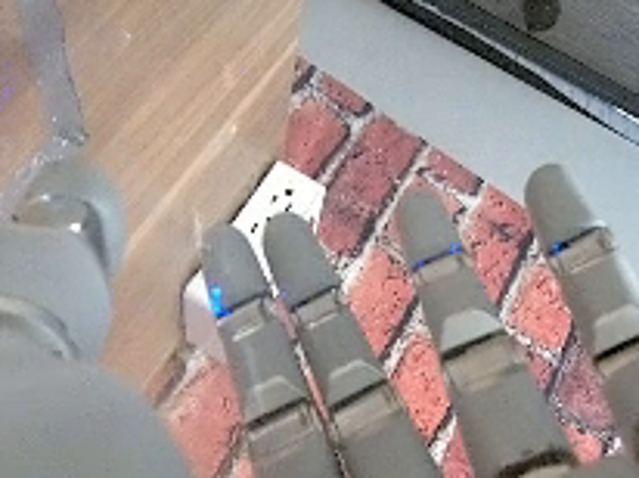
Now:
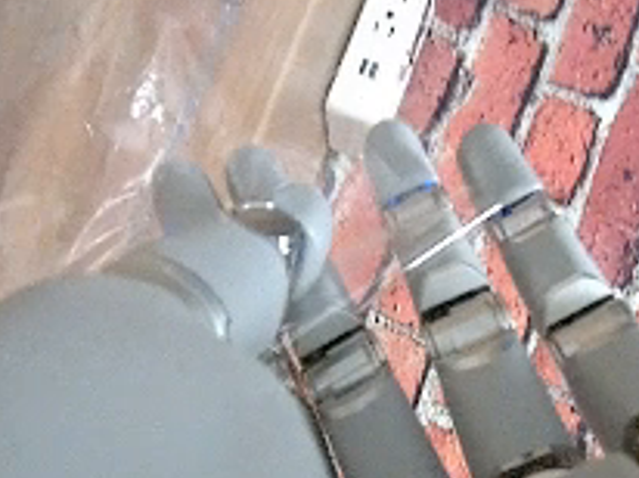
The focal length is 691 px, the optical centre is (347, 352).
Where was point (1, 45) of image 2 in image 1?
out of view
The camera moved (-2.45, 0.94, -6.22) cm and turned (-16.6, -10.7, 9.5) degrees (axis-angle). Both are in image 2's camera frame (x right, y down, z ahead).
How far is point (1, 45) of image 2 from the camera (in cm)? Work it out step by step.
Same point in image 1: out of view, so can't triangulate
Depth by eye ≈ 20.2 cm
